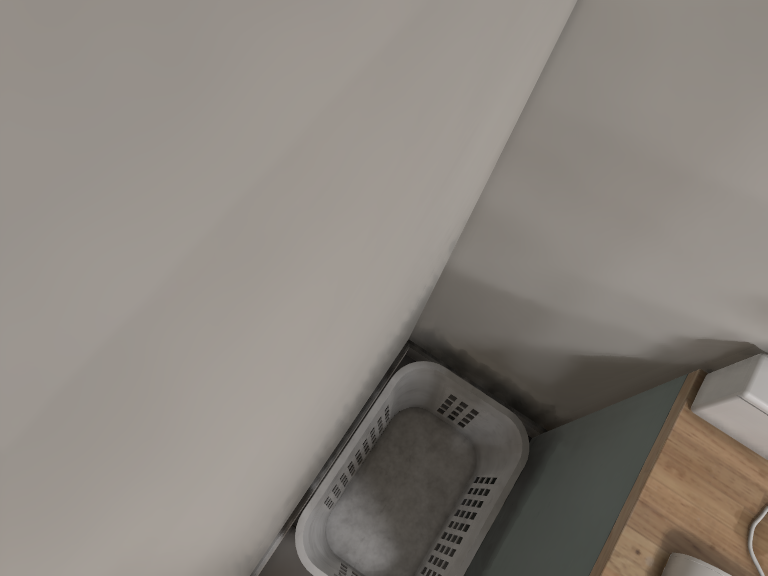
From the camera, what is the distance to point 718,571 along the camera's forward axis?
0.929 metres

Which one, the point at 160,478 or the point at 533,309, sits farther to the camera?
the point at 533,309

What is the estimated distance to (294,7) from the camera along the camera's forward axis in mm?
155

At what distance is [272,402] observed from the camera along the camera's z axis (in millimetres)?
451

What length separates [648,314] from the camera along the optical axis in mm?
1089

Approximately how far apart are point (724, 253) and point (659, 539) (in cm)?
44.1

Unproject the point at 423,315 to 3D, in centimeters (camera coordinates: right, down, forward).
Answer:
(9.8, 6.8, 169.1)

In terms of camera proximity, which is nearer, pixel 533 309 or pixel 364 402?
pixel 533 309

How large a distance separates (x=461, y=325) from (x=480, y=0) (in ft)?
4.302

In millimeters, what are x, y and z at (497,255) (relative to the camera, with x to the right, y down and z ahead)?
(203, -58, 1218)

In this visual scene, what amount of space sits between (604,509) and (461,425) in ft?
2.766

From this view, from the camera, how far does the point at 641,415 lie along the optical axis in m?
1.229

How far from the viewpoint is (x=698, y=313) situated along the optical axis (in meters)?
1.007

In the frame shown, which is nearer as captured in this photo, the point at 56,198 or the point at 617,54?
the point at 56,198

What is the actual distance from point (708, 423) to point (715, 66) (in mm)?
629

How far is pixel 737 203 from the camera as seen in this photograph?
785 millimetres

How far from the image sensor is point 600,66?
0.737 m

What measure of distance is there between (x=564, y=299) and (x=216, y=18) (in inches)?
44.76

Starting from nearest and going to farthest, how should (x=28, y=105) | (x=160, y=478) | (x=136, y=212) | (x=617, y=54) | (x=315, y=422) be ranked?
(x=28, y=105) → (x=136, y=212) → (x=160, y=478) → (x=617, y=54) → (x=315, y=422)

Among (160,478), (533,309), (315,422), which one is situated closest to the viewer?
(160,478)

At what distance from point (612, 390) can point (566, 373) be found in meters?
0.105

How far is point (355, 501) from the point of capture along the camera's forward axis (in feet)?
6.073

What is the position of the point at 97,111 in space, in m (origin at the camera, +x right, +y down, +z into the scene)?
(-0.048, -0.030, 0.114)
